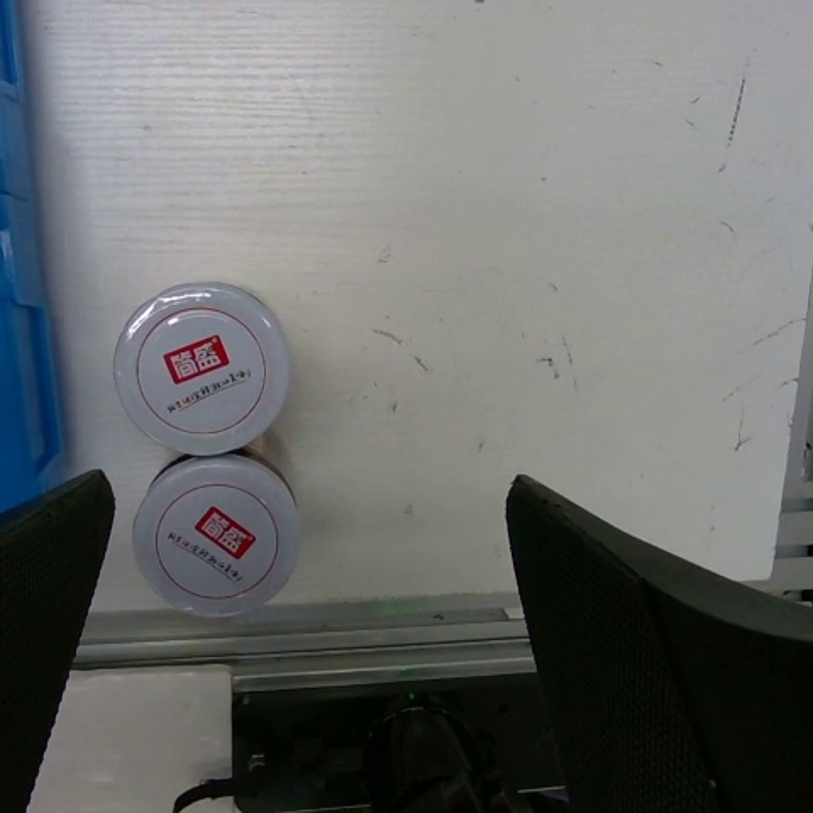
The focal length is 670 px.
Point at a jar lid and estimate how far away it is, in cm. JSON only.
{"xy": [202, 363], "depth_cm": 23.1}
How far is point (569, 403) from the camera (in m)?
0.349
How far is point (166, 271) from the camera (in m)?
0.314
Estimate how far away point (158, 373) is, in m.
0.229
